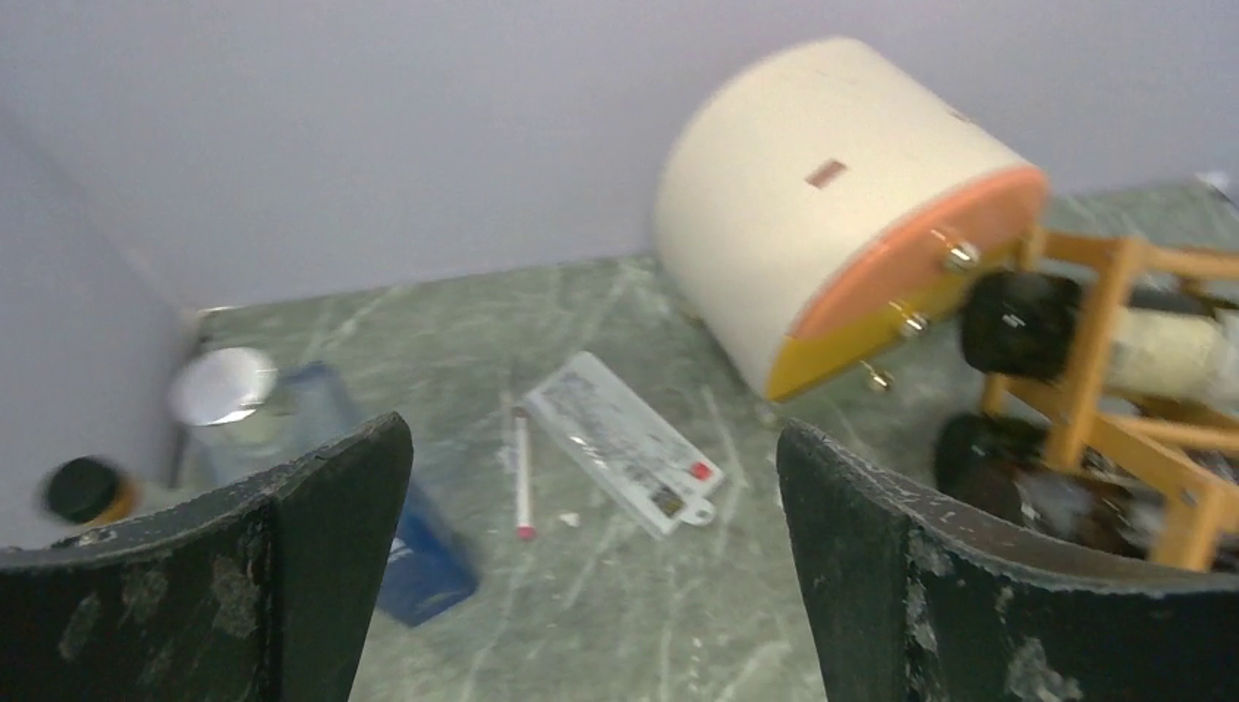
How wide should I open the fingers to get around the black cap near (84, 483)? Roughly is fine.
29 millimetres
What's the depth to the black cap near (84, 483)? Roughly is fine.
268 millimetres
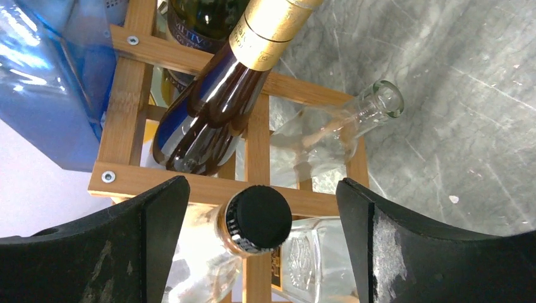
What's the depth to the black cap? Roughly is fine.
115 millimetres
